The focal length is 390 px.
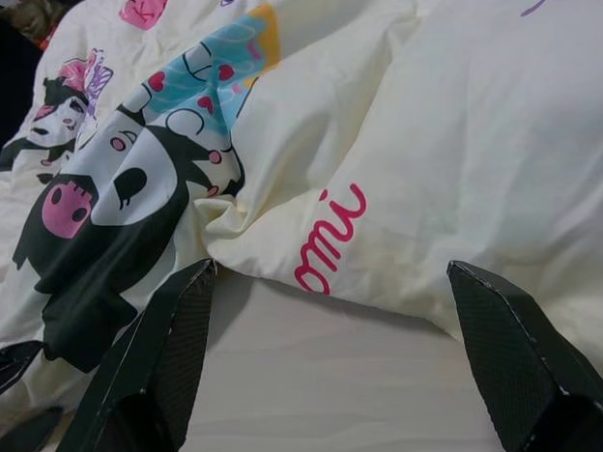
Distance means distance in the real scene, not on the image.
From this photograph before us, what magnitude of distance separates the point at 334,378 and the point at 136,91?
0.224 meters

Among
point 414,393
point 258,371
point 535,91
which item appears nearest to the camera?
point 535,91

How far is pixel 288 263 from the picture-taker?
0.213 m

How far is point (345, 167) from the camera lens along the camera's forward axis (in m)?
0.201

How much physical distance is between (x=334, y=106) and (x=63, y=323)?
0.715ft

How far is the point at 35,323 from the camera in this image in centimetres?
26.6

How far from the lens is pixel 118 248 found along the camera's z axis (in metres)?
0.257

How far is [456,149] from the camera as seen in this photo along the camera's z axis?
0.163m

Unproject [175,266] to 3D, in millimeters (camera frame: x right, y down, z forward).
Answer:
(-84, 27, 264)

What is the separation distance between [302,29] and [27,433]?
353mm

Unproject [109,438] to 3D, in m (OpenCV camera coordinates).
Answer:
(-0.029, 0.032, 0.061)

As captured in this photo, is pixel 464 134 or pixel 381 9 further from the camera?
pixel 381 9

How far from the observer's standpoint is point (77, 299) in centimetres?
25.5

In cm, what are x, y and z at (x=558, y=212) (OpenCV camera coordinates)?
(8.7, -0.4, 13.4)

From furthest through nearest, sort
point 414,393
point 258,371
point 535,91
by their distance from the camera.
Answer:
point 258,371
point 414,393
point 535,91

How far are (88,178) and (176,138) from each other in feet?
0.211

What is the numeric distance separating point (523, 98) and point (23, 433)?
1.224 feet

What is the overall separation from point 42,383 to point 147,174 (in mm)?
157

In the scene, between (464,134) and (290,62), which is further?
(290,62)

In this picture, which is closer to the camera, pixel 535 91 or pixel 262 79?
pixel 535 91

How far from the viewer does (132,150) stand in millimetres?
264

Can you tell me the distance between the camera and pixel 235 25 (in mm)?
276

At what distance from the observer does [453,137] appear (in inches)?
6.49
